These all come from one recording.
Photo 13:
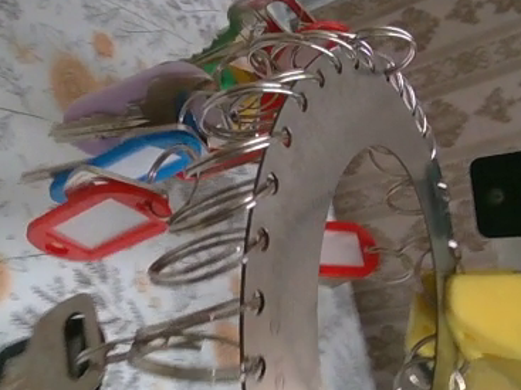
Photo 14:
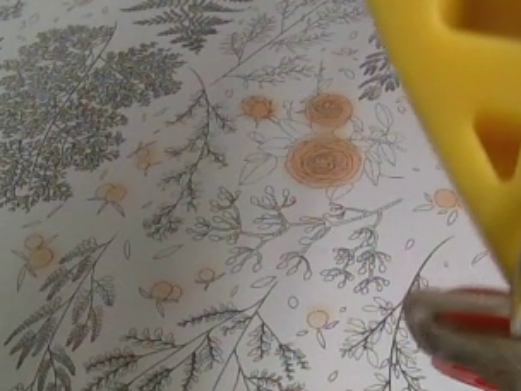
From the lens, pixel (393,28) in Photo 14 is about 6.4cm away.
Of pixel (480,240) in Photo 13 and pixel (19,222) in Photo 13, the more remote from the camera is pixel (480,240) in Photo 13.
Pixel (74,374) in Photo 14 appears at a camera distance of 27.1cm.
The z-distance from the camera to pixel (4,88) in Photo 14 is 40.7cm.
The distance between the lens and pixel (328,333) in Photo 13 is 63.2cm.
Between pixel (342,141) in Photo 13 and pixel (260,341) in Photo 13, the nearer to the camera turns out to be pixel (260,341) in Photo 13.
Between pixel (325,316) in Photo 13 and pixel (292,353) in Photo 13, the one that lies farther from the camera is pixel (325,316) in Photo 13.
